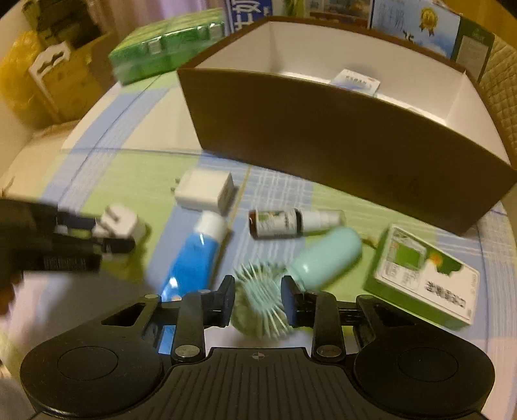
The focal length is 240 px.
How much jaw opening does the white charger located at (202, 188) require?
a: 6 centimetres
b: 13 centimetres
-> a
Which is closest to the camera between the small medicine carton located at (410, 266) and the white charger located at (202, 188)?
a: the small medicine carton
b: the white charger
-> a
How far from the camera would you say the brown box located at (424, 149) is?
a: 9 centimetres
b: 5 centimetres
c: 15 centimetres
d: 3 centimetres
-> c
